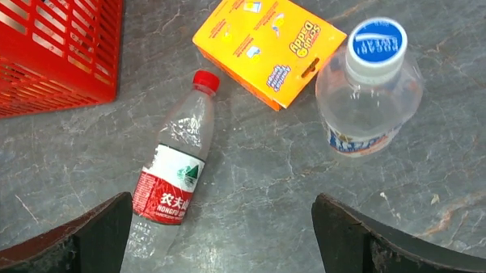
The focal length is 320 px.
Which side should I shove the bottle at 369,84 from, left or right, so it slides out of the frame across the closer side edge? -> left
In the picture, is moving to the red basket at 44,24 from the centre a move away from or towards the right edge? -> away from
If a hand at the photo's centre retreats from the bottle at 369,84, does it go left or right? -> left
